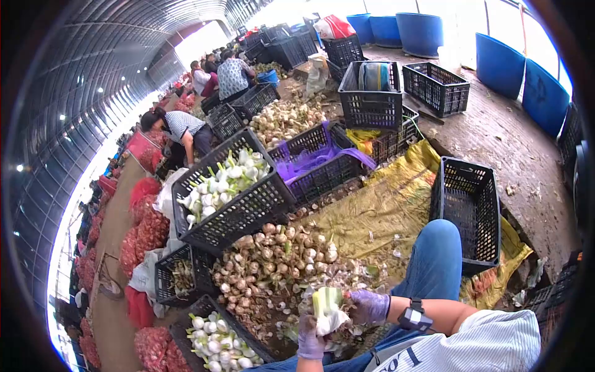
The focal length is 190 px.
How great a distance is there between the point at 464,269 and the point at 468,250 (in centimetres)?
12.1

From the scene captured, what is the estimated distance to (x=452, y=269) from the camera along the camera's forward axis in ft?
1.067

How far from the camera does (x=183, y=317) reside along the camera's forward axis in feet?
1.989

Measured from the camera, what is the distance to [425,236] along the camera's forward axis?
417mm

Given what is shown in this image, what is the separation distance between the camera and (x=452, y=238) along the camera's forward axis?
357 millimetres

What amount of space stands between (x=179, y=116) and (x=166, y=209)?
94.7 centimetres

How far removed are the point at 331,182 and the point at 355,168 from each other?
0.147 m

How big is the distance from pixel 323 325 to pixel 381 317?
121mm

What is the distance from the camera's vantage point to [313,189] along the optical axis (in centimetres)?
95.8

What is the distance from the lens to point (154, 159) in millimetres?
2054

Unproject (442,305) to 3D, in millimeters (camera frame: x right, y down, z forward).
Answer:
(293, 235, 252)

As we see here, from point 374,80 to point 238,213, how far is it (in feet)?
2.765

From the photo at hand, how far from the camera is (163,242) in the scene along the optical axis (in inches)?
53.47

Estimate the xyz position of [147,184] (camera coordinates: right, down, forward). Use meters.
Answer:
(-2.062, -0.085, 1.959)

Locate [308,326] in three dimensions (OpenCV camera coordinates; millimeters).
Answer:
(17, 264, 302)

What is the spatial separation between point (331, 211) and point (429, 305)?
0.700m

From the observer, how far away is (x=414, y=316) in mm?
242

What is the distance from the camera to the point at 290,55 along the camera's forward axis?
230.9 cm

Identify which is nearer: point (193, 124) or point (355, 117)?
point (355, 117)
